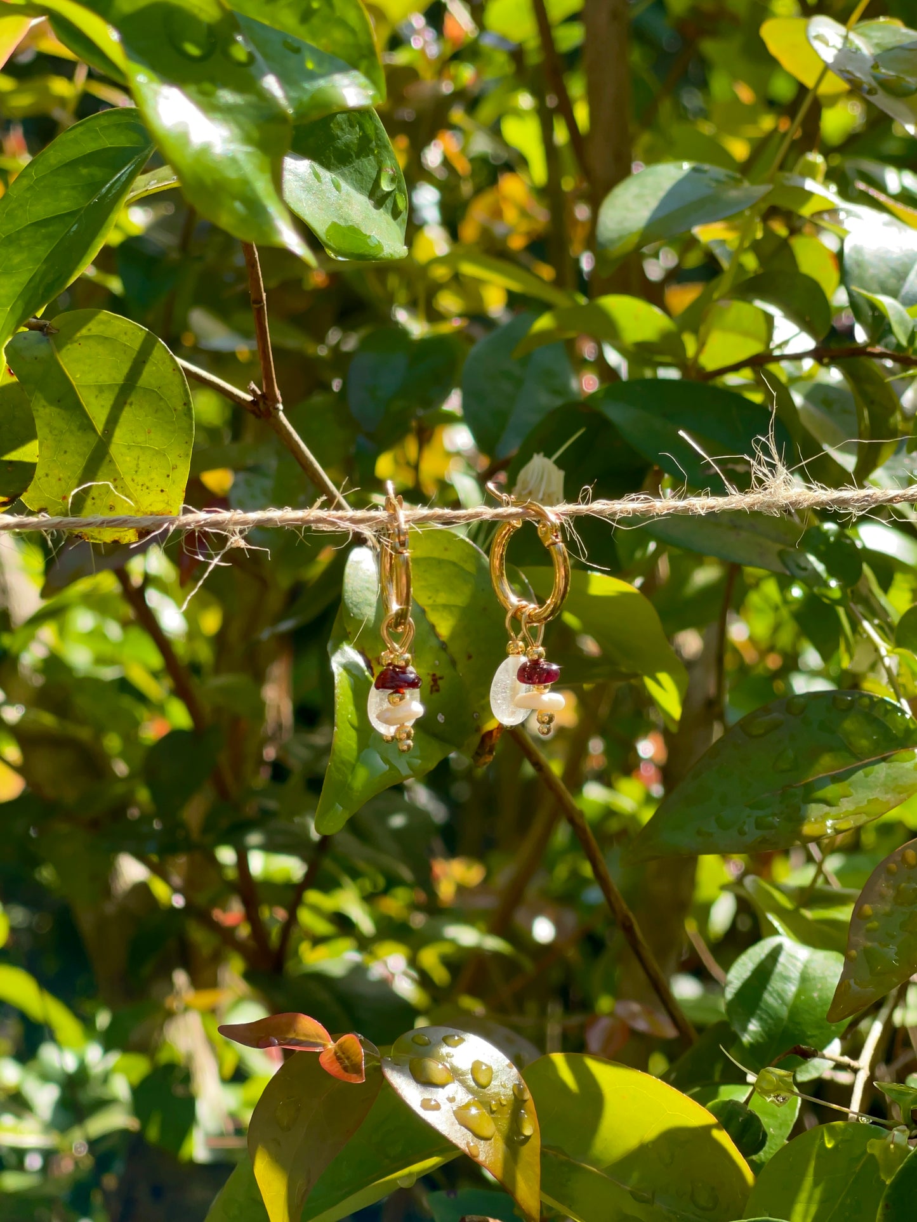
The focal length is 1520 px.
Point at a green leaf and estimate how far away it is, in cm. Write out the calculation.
Location: (438, 661)
Edge pixels: (335, 830), (465, 539)
Apparent span = √((465 - 335)² + (830 - 539)²) = 319 px
Actual span ≈ 4.2 cm
Distance from the camera = focal length × actual span / apparent span = 1520 × 4.2 / 319 = 20.0 cm
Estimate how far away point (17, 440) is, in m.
0.200
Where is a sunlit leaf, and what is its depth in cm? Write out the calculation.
Location: (104, 418)
Edge pixels: (75, 311), (136, 535)
Apparent span = √((136 - 75)² + (535 - 311)²) = 232 px
Actual span ≈ 3.0 cm
Distance from the camera = focal length × actual span / apparent span = 1520 × 3.0 / 232 = 19.7 cm
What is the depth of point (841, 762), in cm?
20.5
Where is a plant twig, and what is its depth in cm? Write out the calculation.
Location: (604, 880)
Edge pixels: (518, 726), (692, 1041)
Apparent span = √((692 - 518)² + (1041 - 726)²) = 360 px
Actual span ≈ 5.6 cm
Distance from the camera = focal length × actual span / apparent span = 1520 × 5.6 / 360 = 23.6 cm
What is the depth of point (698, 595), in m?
0.315
